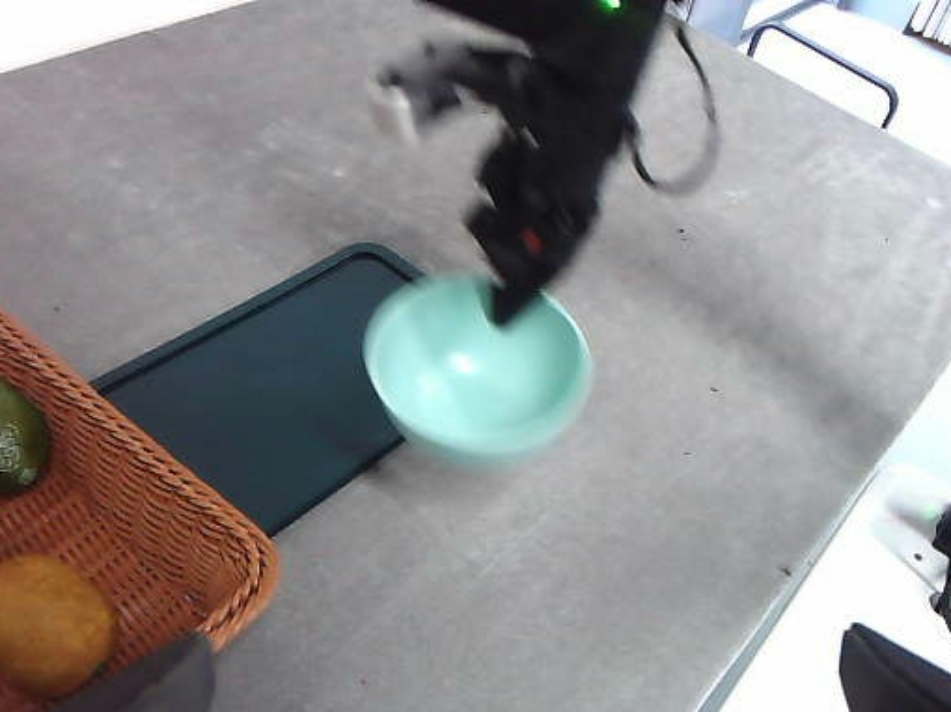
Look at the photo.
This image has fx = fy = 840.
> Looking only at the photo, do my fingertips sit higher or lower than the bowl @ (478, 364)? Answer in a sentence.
The fingertips are lower in the photo.
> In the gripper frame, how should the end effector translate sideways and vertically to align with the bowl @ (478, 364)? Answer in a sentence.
Aligning the claw with the bowl @ (478, 364) in the gripper frame takes 1.4 inches to the left and 2.7 inches down.
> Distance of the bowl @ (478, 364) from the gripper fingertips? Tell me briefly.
Roughly 16.7 inches.
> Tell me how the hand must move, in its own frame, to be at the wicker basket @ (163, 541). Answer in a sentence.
Measured from the fingertips in the end effector's frame, the wicker basket @ (163, 541) lies 7.9 inches to the left, 5.4 inches down and 12.1 inches forward.
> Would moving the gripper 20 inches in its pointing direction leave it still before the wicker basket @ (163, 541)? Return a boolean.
False
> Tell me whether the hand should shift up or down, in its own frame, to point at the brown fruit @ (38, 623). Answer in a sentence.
For pointing at the brown fruit @ (38, 623), the required vertical shift in the tool frame is down.
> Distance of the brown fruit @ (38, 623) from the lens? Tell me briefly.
Roughly 15.5 inches from the viewpoint.
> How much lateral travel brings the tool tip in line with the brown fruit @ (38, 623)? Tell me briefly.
For the brown fruit @ (38, 623): 9.0 inches to the left.
